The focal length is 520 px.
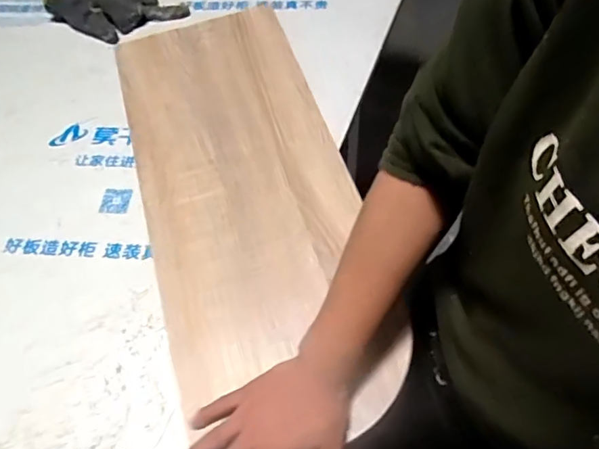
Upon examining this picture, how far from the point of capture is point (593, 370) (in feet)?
0.883

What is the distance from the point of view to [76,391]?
50.5cm

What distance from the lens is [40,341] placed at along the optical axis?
1.759 feet

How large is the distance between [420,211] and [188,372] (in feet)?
0.912

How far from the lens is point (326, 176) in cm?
60.3

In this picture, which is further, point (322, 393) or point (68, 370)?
point (68, 370)

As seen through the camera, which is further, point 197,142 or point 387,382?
point 197,142

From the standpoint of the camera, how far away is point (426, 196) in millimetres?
382

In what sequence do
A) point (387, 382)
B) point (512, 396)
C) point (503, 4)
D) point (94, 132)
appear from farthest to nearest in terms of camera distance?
point (94, 132), point (387, 382), point (512, 396), point (503, 4)

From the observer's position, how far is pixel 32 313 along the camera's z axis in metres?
0.554

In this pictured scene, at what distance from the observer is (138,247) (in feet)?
1.917

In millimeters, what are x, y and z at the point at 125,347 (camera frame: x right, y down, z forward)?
(-175, 123, 526)

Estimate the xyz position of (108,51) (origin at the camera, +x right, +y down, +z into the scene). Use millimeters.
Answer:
(-280, -254, 752)

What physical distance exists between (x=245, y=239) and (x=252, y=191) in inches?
2.52

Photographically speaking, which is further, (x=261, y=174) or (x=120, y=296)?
(x=261, y=174)

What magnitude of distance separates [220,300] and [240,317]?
29mm

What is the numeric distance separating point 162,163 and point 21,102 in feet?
0.813

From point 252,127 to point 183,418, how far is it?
1.137 feet

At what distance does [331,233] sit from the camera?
1.841ft

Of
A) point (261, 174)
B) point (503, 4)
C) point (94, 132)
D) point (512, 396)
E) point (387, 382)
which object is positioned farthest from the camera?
point (94, 132)

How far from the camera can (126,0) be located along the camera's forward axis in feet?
2.558

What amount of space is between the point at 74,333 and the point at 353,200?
32.6cm

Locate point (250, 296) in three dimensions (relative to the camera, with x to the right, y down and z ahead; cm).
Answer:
(-5.0, 7.4, 53.5)
